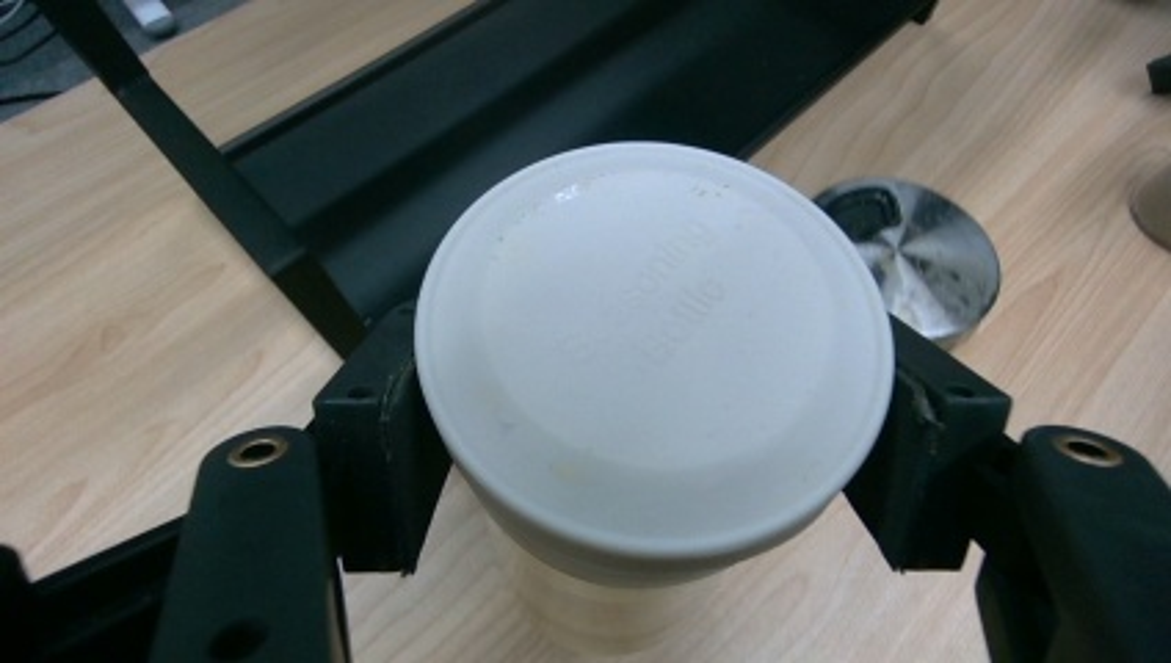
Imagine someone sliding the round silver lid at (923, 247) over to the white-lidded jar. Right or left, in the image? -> Left.
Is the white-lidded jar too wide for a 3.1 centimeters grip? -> Yes.
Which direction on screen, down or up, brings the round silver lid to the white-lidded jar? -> Down.
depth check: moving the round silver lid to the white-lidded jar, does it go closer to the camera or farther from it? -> Closer.
